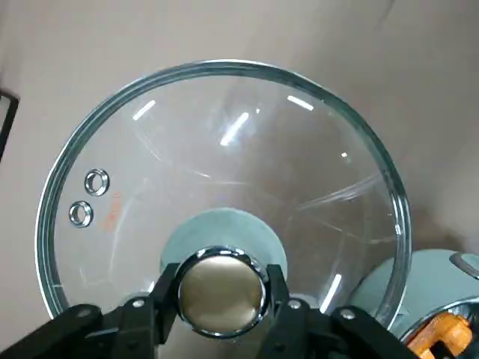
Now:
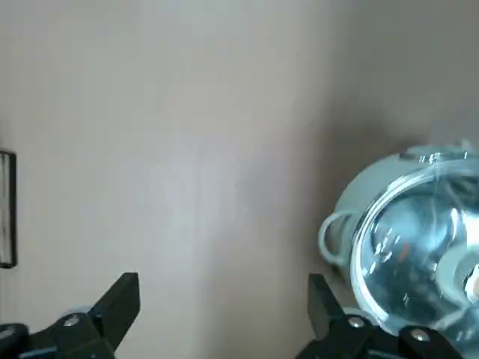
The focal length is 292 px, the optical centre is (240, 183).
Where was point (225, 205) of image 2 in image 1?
hidden
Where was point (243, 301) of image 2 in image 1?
hidden
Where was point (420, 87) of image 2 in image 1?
out of view
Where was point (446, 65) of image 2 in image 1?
out of view
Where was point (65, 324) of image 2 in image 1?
on the gripper
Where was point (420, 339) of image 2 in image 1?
on the gripper
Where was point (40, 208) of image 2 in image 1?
[43, 177]
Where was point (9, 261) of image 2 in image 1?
out of view
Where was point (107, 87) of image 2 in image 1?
[173, 64]
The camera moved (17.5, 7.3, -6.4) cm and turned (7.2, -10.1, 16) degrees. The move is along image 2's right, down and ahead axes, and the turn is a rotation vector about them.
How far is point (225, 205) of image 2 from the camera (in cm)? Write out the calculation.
Same point in image 1: hidden, so can't triangulate
Estimated depth ≈ 49.4 cm
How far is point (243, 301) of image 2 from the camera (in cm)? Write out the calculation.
Same point in image 1: hidden, so can't triangulate
Estimated depth ≈ 50.8 cm
